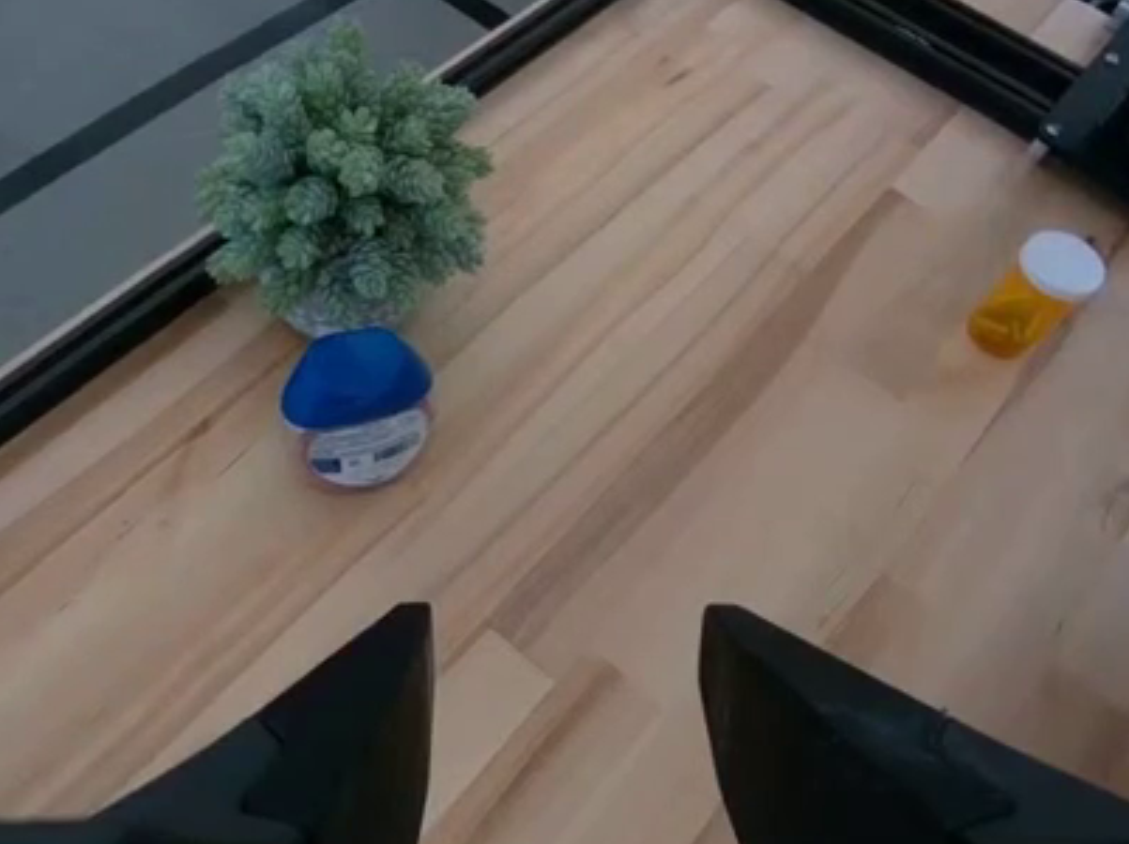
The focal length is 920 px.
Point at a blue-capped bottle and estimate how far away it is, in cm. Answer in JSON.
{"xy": [358, 384], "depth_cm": 40.6}
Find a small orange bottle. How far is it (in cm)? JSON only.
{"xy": [1054, 279], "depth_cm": 50.2}
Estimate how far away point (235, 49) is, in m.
1.878
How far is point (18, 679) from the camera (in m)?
0.421
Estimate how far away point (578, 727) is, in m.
0.434
